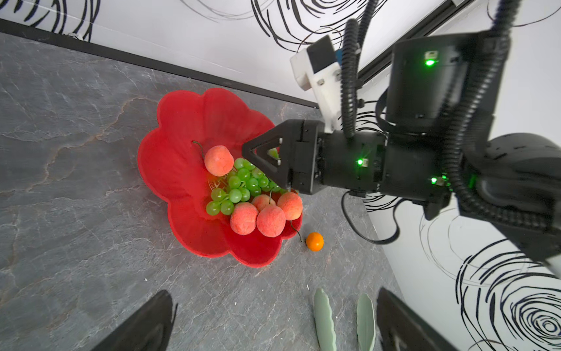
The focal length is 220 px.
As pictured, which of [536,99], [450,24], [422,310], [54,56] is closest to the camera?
[54,56]

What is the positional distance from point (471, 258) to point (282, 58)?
2.098ft

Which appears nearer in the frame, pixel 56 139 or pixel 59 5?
pixel 56 139

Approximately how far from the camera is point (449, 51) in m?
0.15

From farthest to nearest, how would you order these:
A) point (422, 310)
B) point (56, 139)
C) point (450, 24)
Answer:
point (422, 310) > point (450, 24) > point (56, 139)

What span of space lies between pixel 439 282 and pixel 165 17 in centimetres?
81.7

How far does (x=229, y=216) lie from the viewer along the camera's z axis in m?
0.32

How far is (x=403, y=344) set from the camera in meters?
0.07

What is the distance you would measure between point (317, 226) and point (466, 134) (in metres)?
0.34

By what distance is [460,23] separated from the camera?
0.53 meters

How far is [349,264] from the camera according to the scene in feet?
1.60

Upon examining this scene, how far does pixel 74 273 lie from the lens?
19.8 centimetres

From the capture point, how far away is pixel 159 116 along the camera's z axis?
0.26m

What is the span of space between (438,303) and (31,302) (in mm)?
789

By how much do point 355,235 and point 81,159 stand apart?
1.751 ft

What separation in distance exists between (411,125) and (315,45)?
0.12 meters

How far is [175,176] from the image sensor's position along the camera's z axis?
0.940 feet

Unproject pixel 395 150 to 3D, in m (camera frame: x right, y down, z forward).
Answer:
(0.099, -0.020, 0.191)

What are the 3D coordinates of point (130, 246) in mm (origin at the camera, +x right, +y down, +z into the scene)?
(-163, 72, 235)

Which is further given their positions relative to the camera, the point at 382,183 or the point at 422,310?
the point at 422,310

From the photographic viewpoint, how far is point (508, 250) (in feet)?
1.65

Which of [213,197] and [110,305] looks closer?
[110,305]

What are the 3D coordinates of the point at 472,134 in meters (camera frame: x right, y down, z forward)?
(0.137, -0.027, 0.159)
